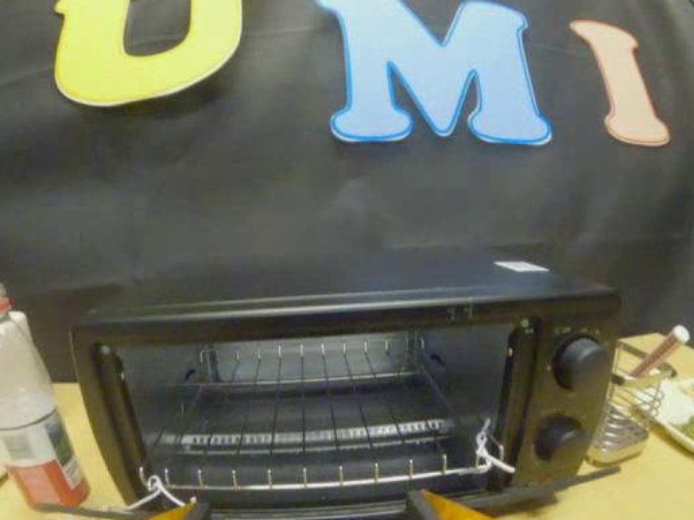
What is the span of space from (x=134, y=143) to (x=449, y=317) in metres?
0.521

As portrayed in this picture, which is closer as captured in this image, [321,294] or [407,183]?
[321,294]

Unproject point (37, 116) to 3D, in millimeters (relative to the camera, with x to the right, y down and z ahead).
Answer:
(-455, -272, 500)

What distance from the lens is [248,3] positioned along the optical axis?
542 mm

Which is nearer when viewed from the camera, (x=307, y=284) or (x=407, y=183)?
(x=307, y=284)

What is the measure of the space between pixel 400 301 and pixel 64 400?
56.8 cm

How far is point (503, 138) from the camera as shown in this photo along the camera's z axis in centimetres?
62.2

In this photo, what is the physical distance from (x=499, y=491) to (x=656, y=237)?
2.231 feet

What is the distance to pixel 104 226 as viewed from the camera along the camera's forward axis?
548mm

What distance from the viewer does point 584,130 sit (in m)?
0.637

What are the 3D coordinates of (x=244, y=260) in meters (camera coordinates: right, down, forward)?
(-0.143, -0.001, 0.594)

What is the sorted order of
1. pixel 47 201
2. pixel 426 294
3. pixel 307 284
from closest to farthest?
1. pixel 426 294
2. pixel 307 284
3. pixel 47 201

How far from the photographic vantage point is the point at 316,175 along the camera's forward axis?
0.588 metres

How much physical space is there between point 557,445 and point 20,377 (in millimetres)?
384

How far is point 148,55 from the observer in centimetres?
53.8

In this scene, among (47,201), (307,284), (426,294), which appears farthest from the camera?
(47,201)

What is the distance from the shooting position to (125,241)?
0.558 meters

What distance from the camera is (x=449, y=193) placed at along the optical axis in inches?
24.13

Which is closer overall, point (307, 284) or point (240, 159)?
point (307, 284)

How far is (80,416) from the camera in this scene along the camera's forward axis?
0.461 meters

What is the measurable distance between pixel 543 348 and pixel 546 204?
466mm

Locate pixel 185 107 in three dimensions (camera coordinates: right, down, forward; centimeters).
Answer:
(-21.8, -25.3, 54.5)

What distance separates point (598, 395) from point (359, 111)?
1.648 ft
